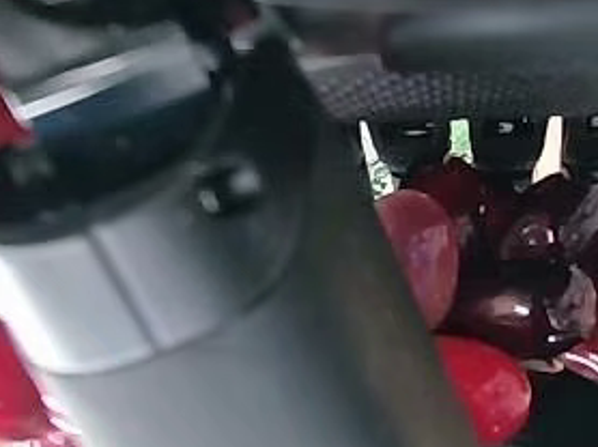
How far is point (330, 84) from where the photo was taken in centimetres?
7.8

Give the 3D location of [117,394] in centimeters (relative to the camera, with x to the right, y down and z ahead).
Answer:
(-1.4, 1.3, 5.3)

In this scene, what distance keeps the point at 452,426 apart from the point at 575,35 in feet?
0.122

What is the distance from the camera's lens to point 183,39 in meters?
0.054

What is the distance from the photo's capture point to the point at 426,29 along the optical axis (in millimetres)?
59

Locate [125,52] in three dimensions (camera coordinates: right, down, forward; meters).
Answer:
(-0.012, -0.012, 0.054)

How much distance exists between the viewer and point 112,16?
0.179 ft

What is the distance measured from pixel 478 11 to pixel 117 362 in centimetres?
4.0

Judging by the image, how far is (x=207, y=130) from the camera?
0.168 feet

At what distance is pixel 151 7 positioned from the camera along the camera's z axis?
2.12 inches

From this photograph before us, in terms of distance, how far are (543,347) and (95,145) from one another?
0.272 feet

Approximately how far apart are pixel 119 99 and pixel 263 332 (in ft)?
0.068

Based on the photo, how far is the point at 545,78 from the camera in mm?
73

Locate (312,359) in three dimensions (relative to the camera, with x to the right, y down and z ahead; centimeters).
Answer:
(0.1, 1.1, 5.1)

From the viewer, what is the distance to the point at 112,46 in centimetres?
5.4

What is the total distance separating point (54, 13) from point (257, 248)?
2.3 centimetres

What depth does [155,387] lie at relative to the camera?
0.169ft

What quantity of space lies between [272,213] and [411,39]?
2.3cm
